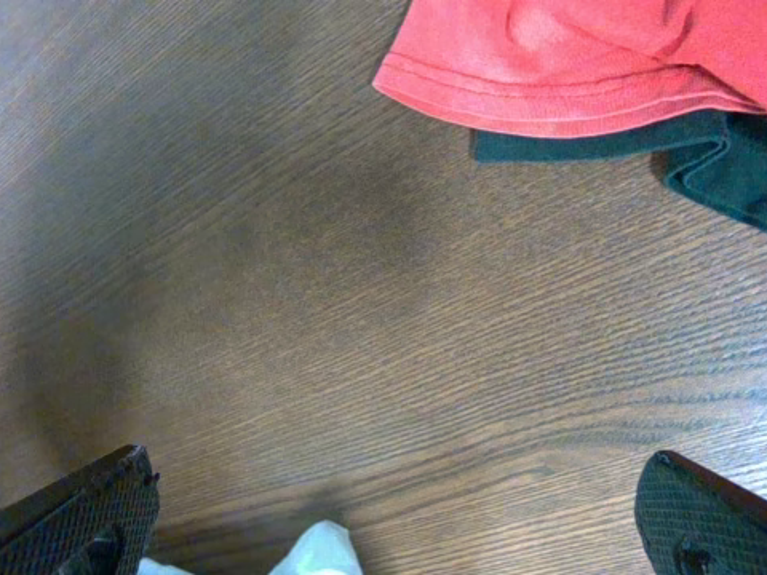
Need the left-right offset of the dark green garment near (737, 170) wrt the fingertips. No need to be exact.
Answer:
Right 12 centimetres
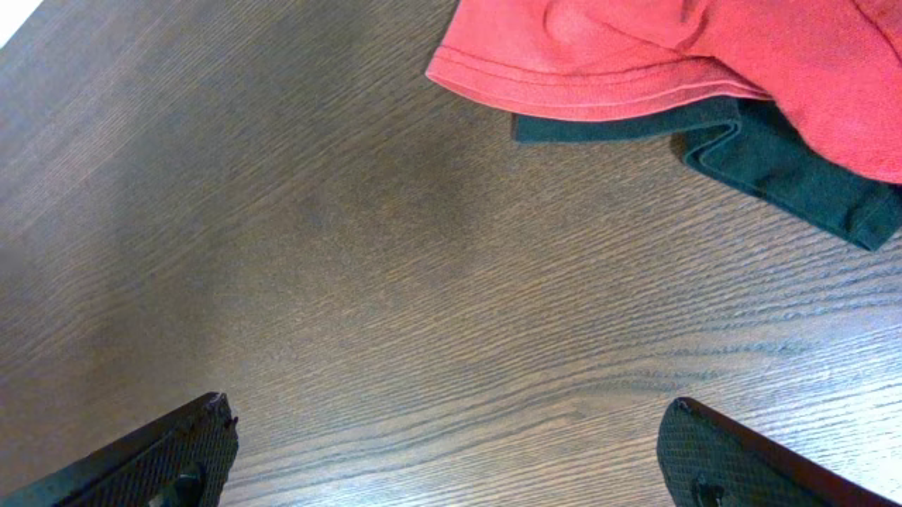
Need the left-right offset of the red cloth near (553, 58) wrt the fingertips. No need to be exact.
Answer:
Right 5 centimetres
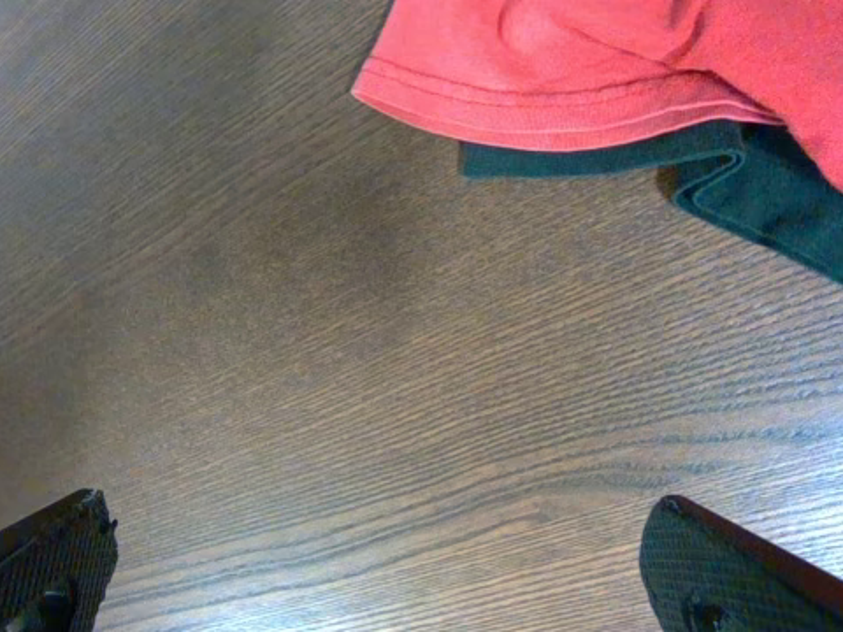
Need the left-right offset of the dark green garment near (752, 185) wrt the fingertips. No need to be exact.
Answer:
Right 12 centimetres
